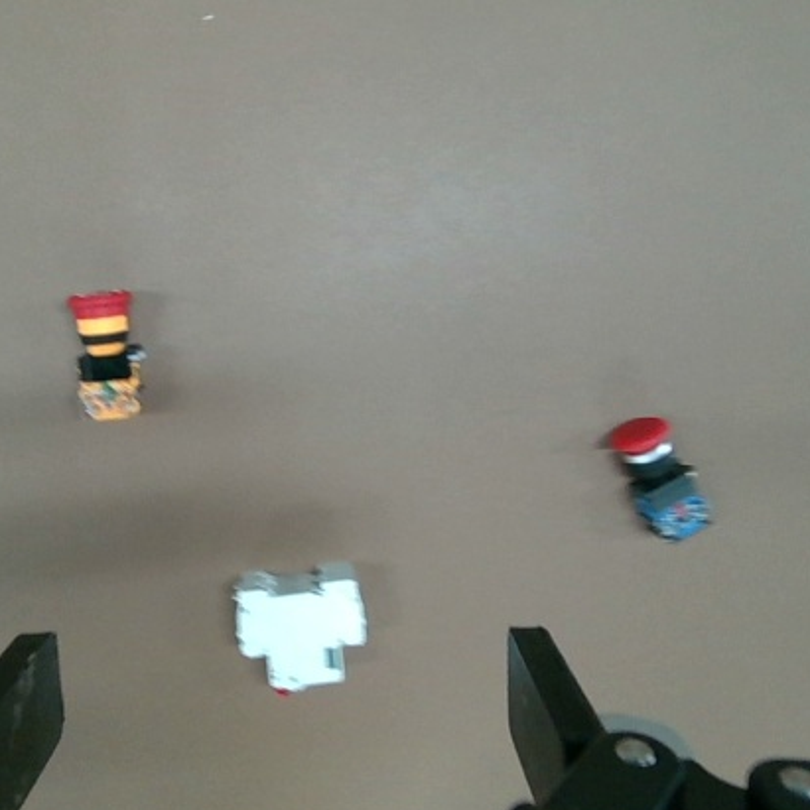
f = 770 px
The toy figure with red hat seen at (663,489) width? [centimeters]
3.9 centimetres

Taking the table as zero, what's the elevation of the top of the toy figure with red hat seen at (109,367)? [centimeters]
3.0 centimetres

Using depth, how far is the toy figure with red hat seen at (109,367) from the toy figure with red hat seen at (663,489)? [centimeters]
35.9 centimetres

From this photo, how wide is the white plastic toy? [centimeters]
7.8 centimetres

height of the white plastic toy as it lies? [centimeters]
3.6 centimetres

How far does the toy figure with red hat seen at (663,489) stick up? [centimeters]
3.1 centimetres

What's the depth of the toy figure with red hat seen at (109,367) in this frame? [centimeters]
46.1 centimetres

